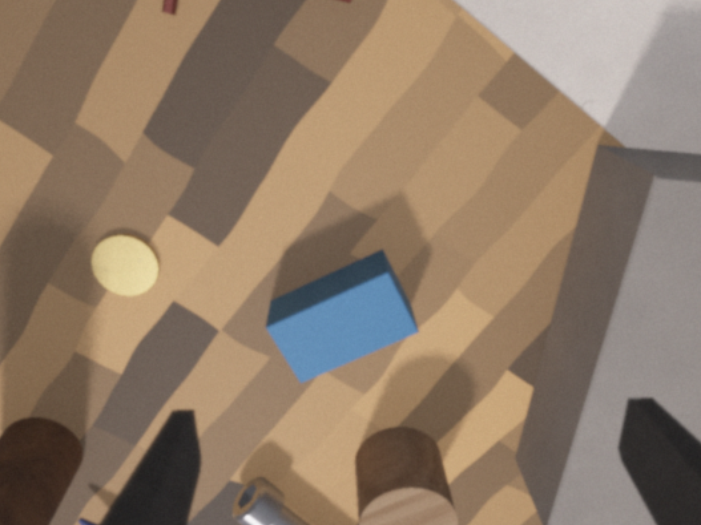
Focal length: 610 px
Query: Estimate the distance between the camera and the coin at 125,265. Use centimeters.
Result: roughly 20.3 cm
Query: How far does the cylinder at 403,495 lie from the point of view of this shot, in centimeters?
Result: roughly 20.8 cm
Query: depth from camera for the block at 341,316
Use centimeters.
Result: roughly 19.4 cm
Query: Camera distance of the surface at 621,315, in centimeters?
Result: roughly 17.7 cm
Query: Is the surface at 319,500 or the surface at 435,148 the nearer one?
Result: the surface at 435,148
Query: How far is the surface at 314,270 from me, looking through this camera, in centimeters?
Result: roughly 20.9 cm
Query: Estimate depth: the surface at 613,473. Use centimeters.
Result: roughly 20.0 cm
